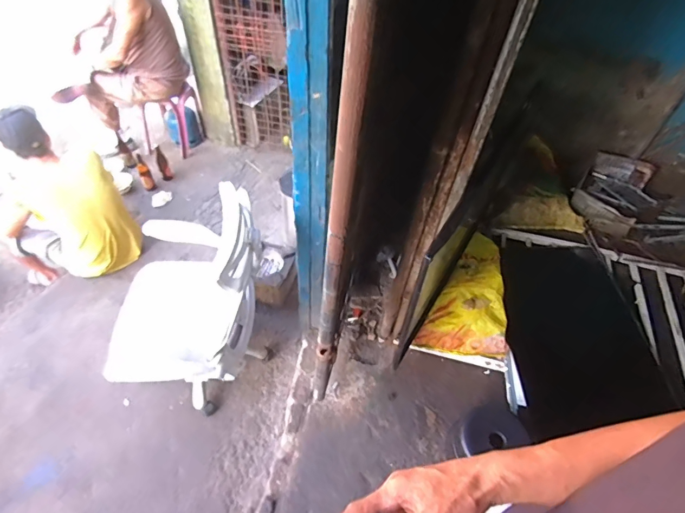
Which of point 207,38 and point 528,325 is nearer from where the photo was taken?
point 528,325

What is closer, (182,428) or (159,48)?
(182,428)

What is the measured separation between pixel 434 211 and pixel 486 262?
67.2 cm

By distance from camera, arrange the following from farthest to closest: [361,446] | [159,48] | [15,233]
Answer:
[159,48] > [15,233] > [361,446]

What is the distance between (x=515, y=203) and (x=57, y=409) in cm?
214.2

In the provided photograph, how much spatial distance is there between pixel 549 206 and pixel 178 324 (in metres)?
1.680

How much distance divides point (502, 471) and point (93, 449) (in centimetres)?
167.9

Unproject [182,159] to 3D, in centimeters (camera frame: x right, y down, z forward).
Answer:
(-102.9, -62.5, 263.3)

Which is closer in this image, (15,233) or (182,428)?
(182,428)

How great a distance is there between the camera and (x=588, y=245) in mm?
1962

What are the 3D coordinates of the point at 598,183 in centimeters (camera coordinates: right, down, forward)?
(134.1, -38.2, 214.6)

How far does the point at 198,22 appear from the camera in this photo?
7.442 feet

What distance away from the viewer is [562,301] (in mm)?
1789

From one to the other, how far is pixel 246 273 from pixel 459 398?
0.985m

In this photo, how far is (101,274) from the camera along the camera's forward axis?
2013 mm

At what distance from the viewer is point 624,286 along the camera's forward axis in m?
1.809

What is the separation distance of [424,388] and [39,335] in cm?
166.2

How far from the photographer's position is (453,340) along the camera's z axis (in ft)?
5.022

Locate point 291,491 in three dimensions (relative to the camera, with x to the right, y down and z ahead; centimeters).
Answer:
(-16.6, 76.1, 132.4)

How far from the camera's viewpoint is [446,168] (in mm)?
1028

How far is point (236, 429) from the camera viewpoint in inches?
63.14

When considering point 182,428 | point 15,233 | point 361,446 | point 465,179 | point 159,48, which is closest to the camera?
point 465,179

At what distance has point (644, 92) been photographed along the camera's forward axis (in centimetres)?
196.8
